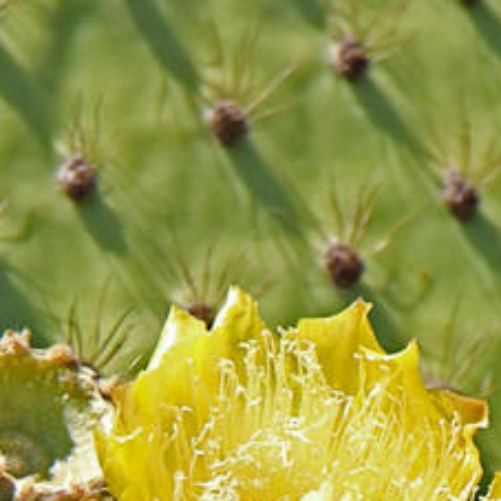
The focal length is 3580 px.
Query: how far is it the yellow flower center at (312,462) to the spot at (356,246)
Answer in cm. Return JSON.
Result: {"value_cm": 7.9}
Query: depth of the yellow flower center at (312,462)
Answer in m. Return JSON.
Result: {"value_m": 0.394}
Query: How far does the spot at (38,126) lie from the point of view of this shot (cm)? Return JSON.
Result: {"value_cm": 45.5}
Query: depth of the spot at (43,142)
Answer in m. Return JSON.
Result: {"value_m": 0.455}
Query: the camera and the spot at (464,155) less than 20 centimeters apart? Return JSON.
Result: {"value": false}
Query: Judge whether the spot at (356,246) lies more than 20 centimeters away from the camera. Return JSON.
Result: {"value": true}
